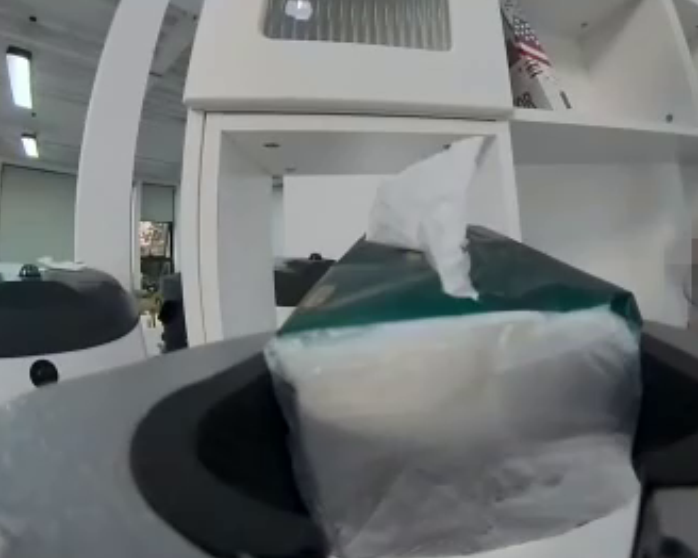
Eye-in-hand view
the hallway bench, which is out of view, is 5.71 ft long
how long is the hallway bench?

5.71 ft

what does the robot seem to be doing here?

gripping a pack of tissues

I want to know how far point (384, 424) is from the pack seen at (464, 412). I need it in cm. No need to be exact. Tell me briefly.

distance from point (384, 424) to the pack seen at (464, 412) is roughly 2cm

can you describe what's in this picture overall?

a pack of white tissues with a dark green top is up close in front of the camera, with one tissue sticking out of it. dark and grey gripper-like parts are on either side of it. behind it there are white shelves and cabinets in a room with ceiling lights.

